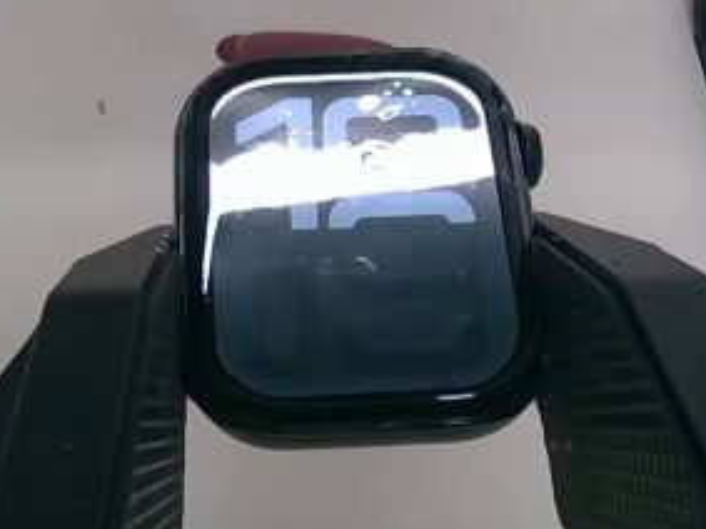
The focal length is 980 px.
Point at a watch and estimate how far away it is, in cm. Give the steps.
Position in the image: (355, 218)
Edge pixels: (180, 248), (525, 248)
Size in the image = 525 - 180 = 345 px
Physical size ~ 3.3 cm
Depth = focal length * physical size / size in the image = 980 * 3.3 / 345 = 9.4 cm
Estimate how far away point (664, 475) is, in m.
0.064
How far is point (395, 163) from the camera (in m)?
0.096
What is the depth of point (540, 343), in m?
0.089
